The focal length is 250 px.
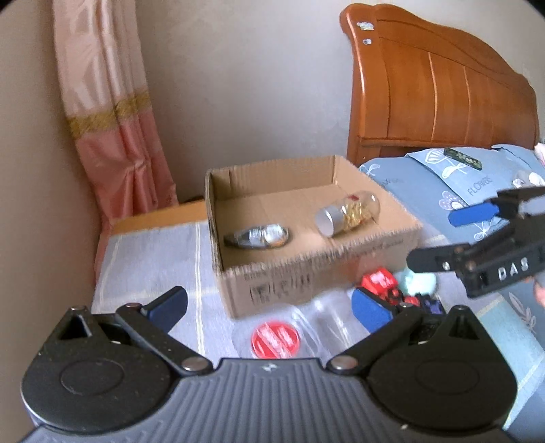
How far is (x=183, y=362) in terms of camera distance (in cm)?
6.0

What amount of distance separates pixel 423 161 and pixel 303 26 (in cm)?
66.6

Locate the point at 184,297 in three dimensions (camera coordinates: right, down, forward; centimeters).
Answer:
(-4.6, 3.6, 12.8)

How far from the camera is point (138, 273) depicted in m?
0.32

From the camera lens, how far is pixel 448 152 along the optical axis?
725 millimetres

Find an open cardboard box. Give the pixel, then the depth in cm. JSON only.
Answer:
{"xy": [307, 283], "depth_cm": 26.4}

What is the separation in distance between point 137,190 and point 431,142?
1.08m

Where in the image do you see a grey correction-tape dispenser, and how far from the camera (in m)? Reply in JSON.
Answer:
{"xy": [259, 236], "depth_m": 0.340}

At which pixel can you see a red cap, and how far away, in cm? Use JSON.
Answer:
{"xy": [276, 339], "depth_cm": 21.5}

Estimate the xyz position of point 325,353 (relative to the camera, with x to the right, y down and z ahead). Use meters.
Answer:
(0.058, 0.128, 0.238)

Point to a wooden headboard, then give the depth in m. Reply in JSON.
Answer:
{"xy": [436, 92], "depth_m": 0.758}

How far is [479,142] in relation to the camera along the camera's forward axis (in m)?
0.90

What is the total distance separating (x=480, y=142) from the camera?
90.2cm

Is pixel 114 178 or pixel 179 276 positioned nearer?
pixel 179 276

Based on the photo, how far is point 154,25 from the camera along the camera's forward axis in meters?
0.59

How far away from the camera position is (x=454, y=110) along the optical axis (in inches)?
31.58

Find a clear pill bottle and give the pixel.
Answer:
(347, 213)

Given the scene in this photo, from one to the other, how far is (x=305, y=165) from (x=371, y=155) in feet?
1.73

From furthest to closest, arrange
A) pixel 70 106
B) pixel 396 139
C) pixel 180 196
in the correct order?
pixel 180 196 → pixel 396 139 → pixel 70 106

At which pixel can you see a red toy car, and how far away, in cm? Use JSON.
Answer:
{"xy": [380, 281], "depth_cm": 27.4}

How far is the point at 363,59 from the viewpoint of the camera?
68.0 cm

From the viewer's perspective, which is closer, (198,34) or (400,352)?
(400,352)

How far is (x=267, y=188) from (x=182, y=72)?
0.62 m
